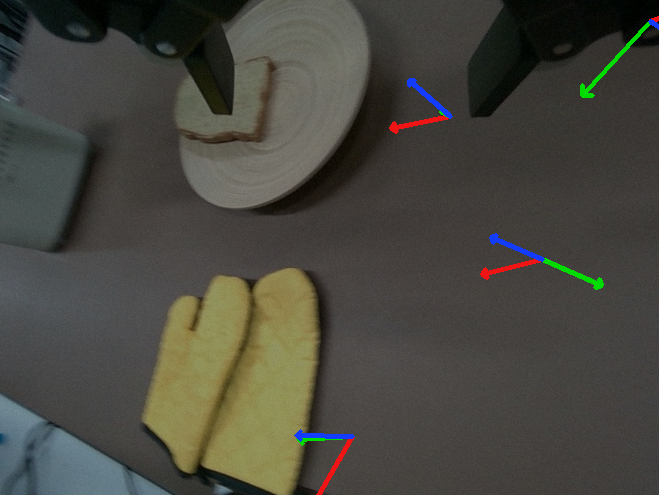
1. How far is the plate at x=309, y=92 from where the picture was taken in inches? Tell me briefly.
Somewhere near 19.4 inches.
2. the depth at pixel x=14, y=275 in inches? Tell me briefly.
About 35.3 inches.
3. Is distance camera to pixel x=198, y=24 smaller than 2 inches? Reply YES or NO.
NO
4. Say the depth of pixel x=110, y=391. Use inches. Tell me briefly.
Roughly 23.6 inches from the viewpoint.
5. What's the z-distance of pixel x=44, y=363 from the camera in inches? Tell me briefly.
The camera is 28.7 inches from pixel x=44, y=363.
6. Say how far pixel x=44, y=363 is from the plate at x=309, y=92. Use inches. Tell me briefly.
27.0 inches or so.
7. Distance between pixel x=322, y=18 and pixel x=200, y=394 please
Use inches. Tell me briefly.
~18.6 inches
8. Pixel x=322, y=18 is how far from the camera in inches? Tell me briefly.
19.4 inches.
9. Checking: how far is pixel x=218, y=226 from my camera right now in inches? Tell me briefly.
I'd say 21.7 inches.
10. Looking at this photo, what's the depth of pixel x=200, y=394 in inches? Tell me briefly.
Looks like 17.7 inches.
